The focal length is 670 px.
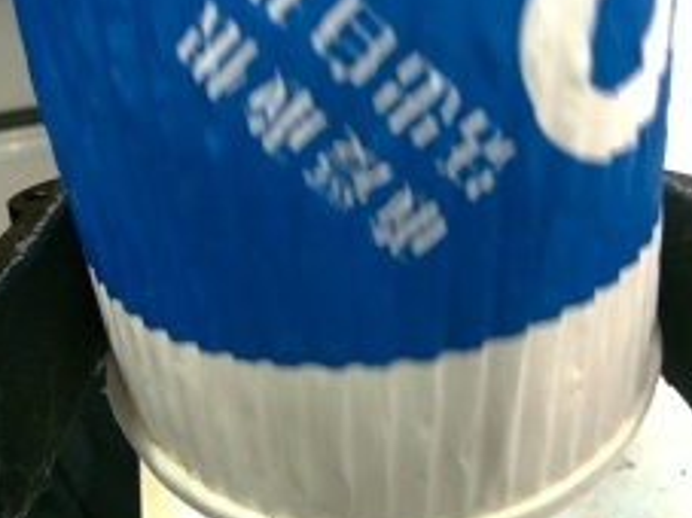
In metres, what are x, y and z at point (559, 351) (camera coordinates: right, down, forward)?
(0.022, 0.010, 0.070)

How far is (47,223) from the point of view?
0.09 m

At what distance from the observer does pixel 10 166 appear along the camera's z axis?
153.4 centimetres

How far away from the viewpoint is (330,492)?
0.07m

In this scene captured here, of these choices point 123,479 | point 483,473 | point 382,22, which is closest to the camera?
point 382,22

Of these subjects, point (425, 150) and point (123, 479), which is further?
point (123, 479)

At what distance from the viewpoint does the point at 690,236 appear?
9.5 centimetres

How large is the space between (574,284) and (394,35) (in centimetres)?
3.2

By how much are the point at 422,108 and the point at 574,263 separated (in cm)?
2.4

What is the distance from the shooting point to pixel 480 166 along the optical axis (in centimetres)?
5.7

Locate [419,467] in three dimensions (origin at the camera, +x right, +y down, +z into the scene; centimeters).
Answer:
(0.8, 2.2, 7.2)

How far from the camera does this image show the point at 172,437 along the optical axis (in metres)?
0.08

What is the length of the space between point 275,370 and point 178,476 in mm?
26

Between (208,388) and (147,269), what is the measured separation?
0.01m

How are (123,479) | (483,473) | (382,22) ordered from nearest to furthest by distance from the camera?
(382,22) < (483,473) < (123,479)

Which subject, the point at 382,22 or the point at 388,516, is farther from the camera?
the point at 388,516

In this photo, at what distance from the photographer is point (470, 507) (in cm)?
7.5

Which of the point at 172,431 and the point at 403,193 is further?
the point at 172,431

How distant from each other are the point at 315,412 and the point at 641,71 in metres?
0.04

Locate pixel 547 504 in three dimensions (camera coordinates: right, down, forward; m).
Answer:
(0.023, 0.028, 0.078)

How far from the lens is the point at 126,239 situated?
68 millimetres

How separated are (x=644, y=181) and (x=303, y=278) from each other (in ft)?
0.12

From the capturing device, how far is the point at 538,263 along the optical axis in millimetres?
64
